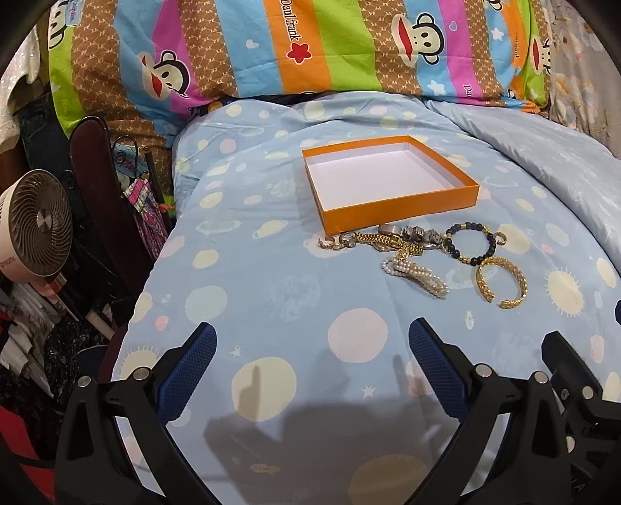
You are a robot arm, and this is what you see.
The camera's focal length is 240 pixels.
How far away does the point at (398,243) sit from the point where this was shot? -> About 0.231 m
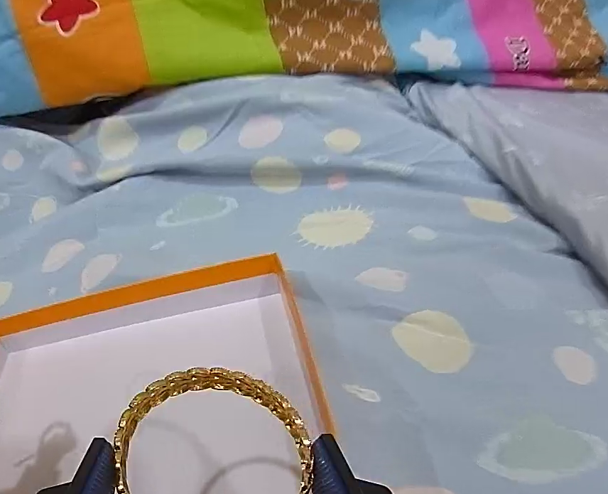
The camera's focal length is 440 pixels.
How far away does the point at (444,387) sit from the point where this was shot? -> About 0.216 m
